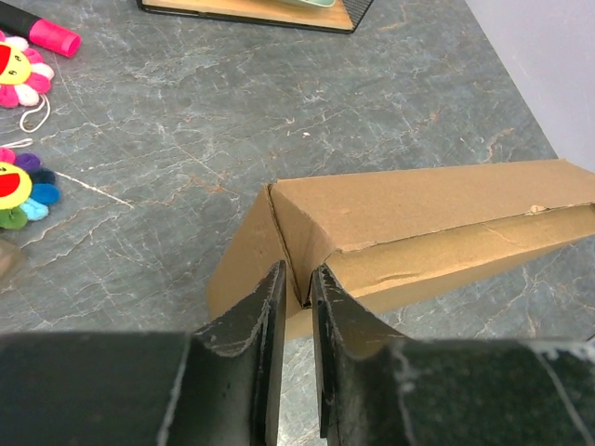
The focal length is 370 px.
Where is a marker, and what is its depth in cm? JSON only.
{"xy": [17, 22], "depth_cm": 32.4}
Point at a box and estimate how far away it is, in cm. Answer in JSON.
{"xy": [403, 237], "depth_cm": 15.1}
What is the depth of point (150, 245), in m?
0.31
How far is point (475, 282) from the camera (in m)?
0.45
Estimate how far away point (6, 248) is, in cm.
24.4
